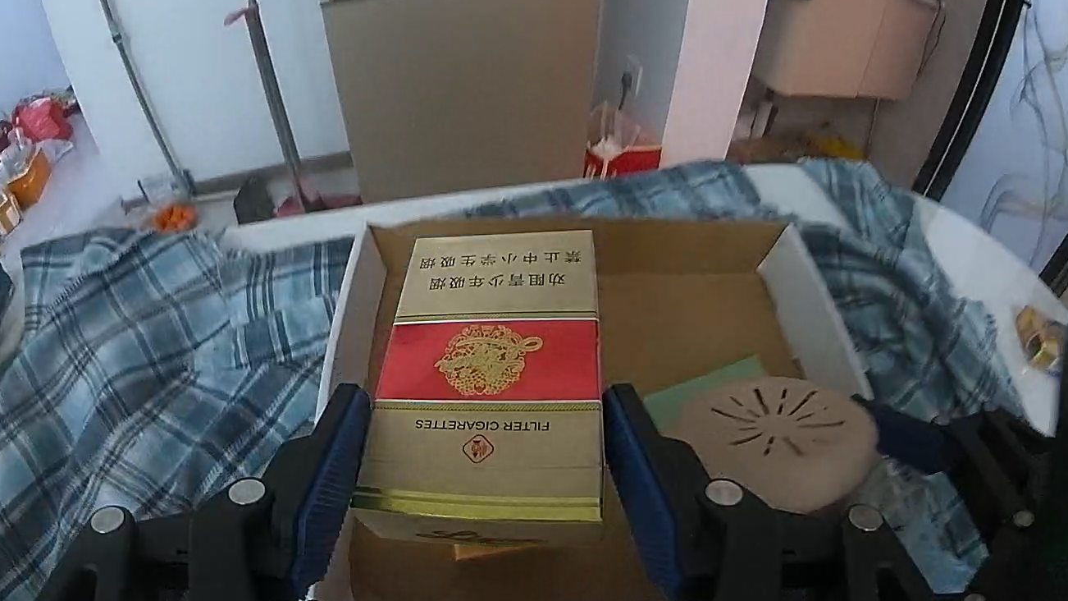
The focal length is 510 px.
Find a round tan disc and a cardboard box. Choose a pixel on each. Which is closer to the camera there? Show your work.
Round tan disc: pixel (797, 444), depth: about 14.3 cm
Cardboard box: pixel (487, 425), depth: about 11.1 cm
Comparison: 11.1 < 14.3
Closer: cardboard box
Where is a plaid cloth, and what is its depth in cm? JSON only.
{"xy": [168, 362], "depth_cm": 24.0}
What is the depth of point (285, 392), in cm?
23.6
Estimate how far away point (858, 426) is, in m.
0.140
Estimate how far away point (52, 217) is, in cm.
153.2
